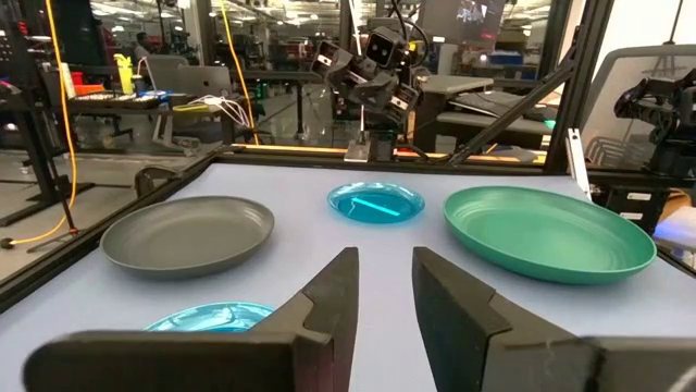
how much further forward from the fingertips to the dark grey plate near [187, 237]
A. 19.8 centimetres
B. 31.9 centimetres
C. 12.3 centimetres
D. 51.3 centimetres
B.
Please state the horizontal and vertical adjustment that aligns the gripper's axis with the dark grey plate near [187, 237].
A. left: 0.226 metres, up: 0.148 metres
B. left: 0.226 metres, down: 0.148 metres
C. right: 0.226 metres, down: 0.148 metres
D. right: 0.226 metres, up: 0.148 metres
B.
